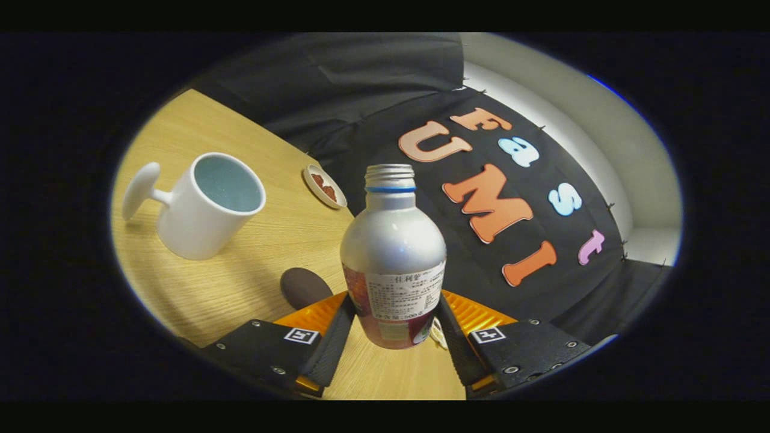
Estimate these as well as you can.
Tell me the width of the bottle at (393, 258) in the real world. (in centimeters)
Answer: approx. 6.1 cm
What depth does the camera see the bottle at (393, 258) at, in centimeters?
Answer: approx. 9.6 cm
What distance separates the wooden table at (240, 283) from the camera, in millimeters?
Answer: approx. 158 mm
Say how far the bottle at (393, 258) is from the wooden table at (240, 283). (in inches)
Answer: approx. 7.2 in
